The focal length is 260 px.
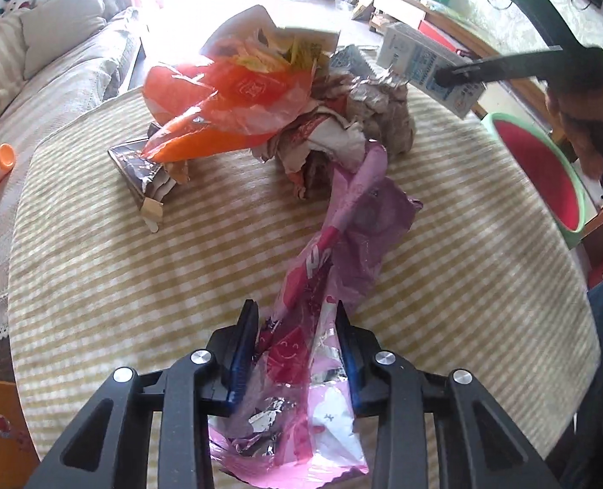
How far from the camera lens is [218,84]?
0.114 meters

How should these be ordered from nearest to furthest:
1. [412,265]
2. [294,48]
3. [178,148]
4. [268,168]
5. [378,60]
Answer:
[178,148]
[294,48]
[412,265]
[268,168]
[378,60]

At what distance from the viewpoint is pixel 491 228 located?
0.175 meters

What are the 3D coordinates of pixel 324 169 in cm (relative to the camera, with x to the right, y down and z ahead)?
(1.3, -4.2, 14.1)

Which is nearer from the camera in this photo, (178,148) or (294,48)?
(178,148)

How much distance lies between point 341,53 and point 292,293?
0.234 m

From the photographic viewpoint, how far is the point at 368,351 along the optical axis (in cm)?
8.3

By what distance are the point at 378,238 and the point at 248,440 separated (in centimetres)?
10.4

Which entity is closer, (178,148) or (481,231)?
(178,148)

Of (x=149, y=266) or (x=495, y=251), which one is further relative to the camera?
(x=495, y=251)

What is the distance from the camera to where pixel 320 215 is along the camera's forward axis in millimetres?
167

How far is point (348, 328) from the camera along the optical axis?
9.6cm

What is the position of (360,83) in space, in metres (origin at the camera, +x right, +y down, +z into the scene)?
(0.040, -0.106, 0.148)

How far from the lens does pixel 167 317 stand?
0.132m

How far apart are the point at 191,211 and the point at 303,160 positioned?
3.26 inches

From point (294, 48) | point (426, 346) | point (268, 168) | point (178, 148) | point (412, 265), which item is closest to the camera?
point (178, 148)

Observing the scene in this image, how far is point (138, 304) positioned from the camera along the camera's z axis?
13.3 cm

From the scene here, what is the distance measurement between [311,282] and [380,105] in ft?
0.382

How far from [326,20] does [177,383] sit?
2206mm

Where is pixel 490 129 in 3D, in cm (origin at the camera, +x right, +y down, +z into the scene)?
(26.4, -15.9, 26.8)

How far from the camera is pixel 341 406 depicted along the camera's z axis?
0.231 feet

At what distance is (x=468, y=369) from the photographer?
12.9 cm

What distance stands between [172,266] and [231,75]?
0.115 meters
